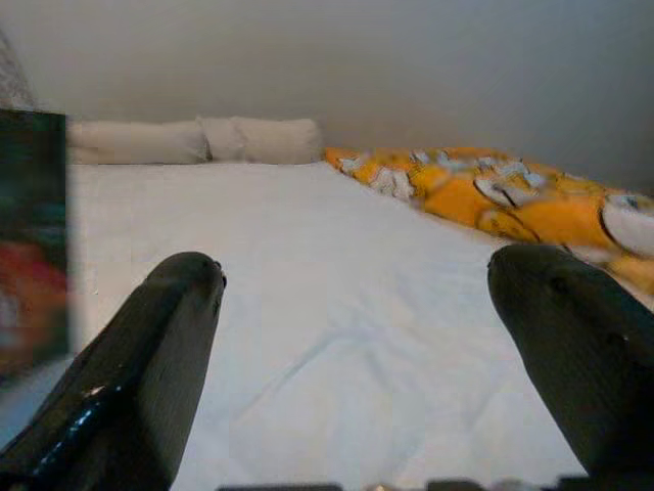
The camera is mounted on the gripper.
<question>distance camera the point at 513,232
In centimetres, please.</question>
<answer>About 65.4 centimetres.</answer>
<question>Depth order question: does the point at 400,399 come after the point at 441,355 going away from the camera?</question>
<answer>No.</answer>
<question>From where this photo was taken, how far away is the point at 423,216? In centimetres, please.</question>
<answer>About 80.3 centimetres.</answer>
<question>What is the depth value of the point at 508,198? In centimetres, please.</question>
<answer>About 65.8 centimetres.</answer>
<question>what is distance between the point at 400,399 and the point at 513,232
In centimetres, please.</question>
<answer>About 43.4 centimetres.</answer>
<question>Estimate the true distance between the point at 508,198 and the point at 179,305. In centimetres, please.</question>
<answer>About 66.9 centimetres.</answer>
